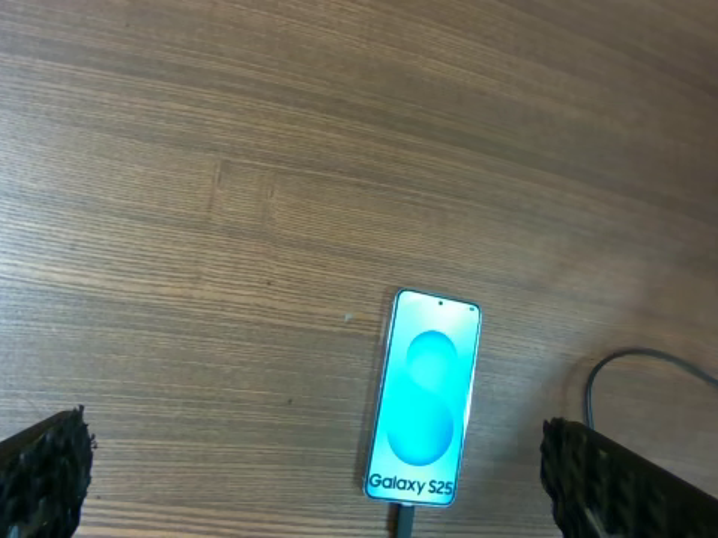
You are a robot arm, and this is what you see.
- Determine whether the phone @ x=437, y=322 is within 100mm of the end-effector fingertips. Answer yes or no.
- No
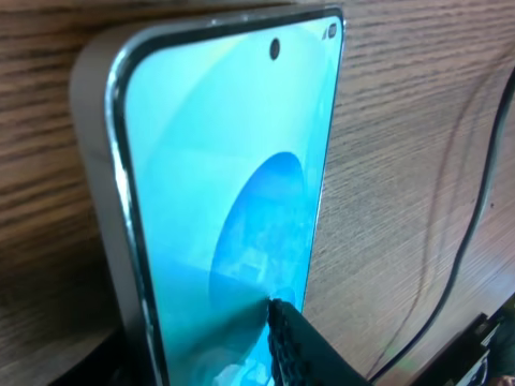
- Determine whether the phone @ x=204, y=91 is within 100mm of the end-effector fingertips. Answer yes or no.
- Yes
